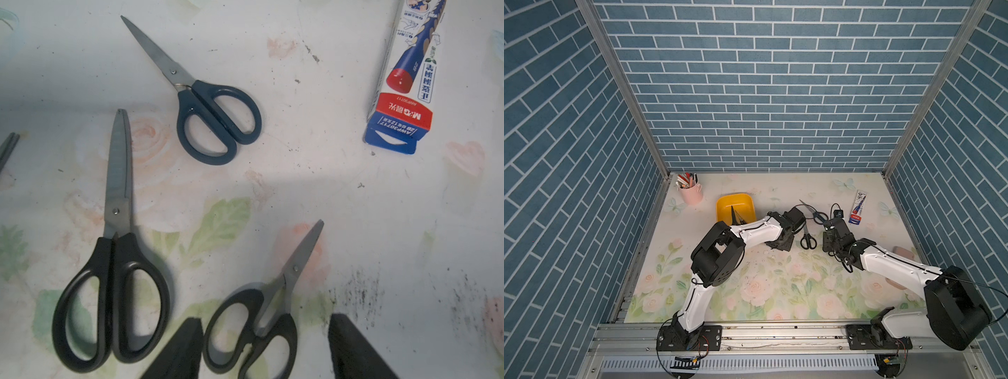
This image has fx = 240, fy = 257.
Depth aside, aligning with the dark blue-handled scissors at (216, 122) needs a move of 35mm left and 45mm up.
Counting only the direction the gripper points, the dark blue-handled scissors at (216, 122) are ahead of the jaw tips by 132mm.
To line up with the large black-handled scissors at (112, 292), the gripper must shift left.
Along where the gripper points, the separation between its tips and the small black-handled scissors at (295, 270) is 63mm.
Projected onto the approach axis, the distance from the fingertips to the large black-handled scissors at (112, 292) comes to 46mm.
